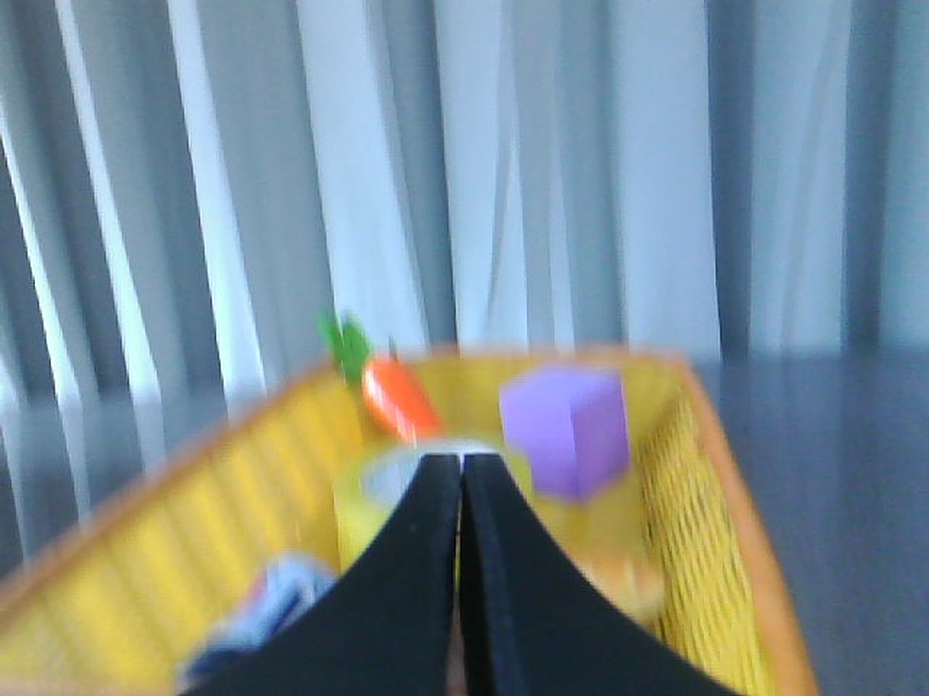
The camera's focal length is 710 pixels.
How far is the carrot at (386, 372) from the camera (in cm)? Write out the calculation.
Real size: about 3.9 cm
Edges: (361, 392), (400, 362)
Apparent size = sqrt((400 - 361)^2 + (392 - 362)^2) = 49 px
Depth = focal length * real size / apparent size = 710 * 3.9 / 49 = 56.5 cm
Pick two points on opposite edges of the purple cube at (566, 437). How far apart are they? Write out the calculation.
Real size: about 9.3 cm
Edges: (557, 365), (574, 497)
Apparent size = sqrt((574 - 557)^2 + (497 - 365)^2) = 133 px
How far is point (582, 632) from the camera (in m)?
0.064
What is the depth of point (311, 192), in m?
0.795
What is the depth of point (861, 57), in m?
0.680
